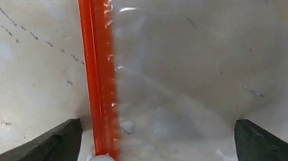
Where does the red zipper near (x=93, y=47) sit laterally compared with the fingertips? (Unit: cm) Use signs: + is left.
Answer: 2.8
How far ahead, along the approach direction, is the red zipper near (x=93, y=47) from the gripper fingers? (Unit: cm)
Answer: 1.5
